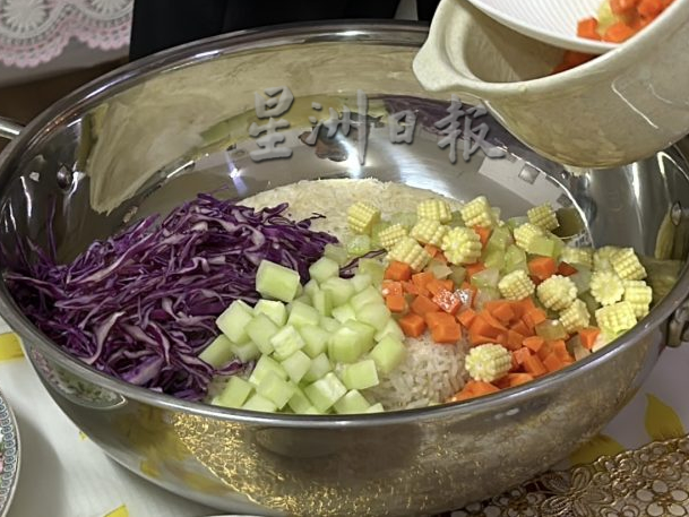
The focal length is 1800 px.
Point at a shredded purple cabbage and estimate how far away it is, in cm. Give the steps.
Pixel: (162, 290)
Endpoints: (44, 333), (332, 235)
Size in the image = √((332 - 44)² + (333 - 235)²) = 304 px
True size ≈ 14.0 cm
Distance from the camera = focal length × true size / size in the image = 1800 × 14.0 / 304 = 82.9 cm
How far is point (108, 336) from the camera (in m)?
0.80
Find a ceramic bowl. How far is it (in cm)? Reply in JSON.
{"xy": [614, 79], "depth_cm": 68.0}
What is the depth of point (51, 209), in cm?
87.3
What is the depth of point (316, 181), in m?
0.94
